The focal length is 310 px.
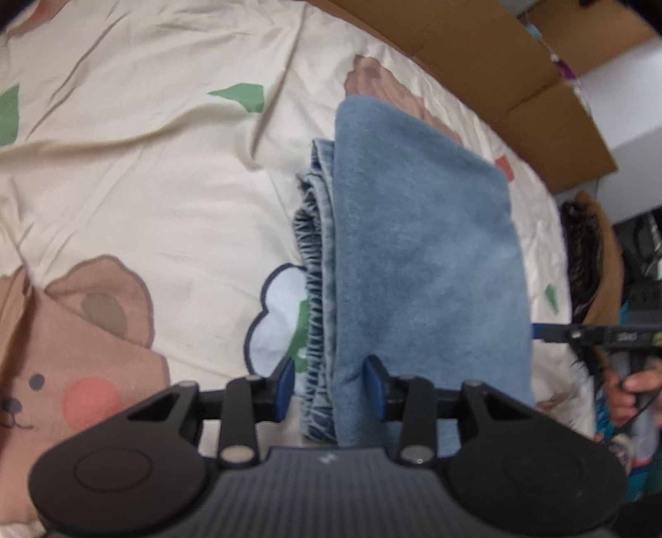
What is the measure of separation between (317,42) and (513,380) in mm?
420

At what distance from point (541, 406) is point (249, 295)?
412 millimetres

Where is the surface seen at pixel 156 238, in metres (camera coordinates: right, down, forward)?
(-0.106, -0.031, 0.166)

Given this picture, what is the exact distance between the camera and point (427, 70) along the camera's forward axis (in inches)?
17.84

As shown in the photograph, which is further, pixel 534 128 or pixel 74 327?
pixel 534 128

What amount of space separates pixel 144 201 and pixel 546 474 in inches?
8.90

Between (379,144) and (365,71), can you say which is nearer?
(379,144)

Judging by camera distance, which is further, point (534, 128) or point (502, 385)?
point (534, 128)

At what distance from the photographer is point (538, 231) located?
17.69 inches

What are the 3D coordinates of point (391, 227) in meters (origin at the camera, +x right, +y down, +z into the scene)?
(0.038, -0.037, 0.179)

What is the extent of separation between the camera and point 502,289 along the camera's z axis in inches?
9.32

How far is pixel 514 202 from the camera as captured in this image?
422 millimetres

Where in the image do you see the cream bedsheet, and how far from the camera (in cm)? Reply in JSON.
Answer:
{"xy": [145, 166], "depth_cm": 16.9}

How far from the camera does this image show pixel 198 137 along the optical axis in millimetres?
189

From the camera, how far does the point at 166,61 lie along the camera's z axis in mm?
184

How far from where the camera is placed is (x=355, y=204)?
0.17 m

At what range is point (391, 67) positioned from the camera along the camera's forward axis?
34.4cm

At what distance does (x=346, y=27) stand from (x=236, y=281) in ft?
1.36
